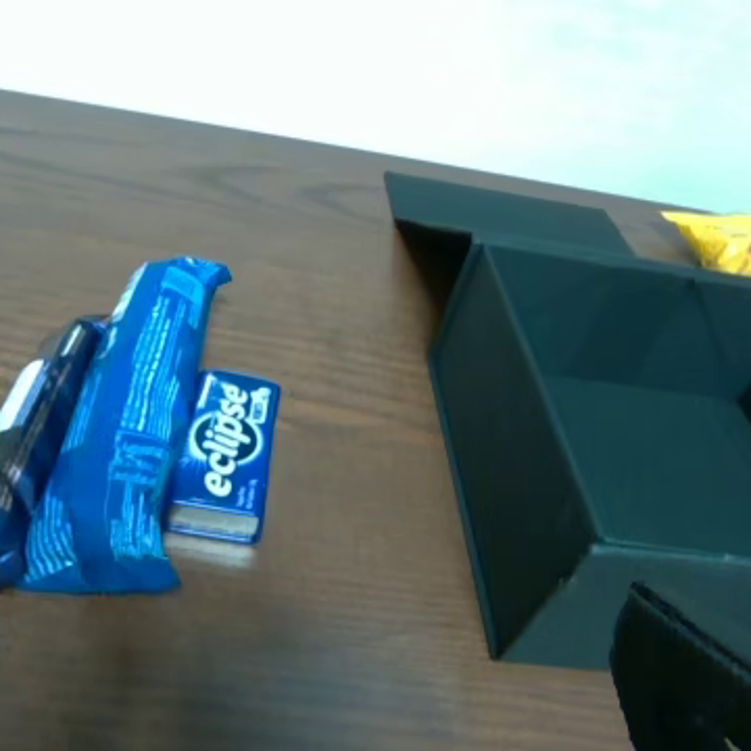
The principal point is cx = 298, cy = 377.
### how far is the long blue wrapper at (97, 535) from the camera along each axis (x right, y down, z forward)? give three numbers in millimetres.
(-70, 55, 233)

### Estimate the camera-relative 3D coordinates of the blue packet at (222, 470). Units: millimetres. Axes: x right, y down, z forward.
(-31, 38, 276)

